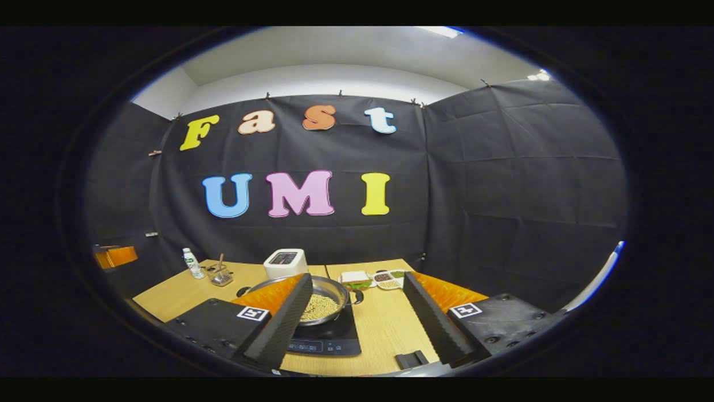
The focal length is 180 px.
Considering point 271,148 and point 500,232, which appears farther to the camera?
point 271,148

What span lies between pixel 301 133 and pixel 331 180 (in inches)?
15.85

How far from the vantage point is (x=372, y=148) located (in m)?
1.04

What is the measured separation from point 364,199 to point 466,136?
2.543ft

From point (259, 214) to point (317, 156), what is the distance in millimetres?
525

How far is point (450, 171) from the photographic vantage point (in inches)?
36.66

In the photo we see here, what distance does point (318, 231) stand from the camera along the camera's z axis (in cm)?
99.2

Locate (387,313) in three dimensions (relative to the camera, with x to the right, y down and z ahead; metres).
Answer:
(0.093, 0.377, 0.406)

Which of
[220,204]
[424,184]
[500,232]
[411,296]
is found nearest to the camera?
[411,296]

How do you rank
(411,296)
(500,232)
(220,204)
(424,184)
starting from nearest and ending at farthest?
1. (411,296)
2. (500,232)
3. (220,204)
4. (424,184)

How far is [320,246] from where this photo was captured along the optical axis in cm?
99.3

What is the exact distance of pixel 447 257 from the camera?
921 mm

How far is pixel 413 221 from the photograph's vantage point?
110.1 centimetres

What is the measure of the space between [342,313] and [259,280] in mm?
497

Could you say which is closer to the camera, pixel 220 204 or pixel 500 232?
pixel 500 232

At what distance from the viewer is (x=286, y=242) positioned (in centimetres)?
95.8

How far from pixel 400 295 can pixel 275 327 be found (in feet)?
1.89

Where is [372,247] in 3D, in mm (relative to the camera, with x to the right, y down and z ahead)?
(99, 327, 1052)

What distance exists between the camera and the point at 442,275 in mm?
932

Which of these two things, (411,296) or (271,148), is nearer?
(411,296)

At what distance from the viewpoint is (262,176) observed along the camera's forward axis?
0.92 metres

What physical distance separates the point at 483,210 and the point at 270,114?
1.44 metres

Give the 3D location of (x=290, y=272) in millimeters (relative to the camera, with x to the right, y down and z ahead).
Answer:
(-225, 268, 509)
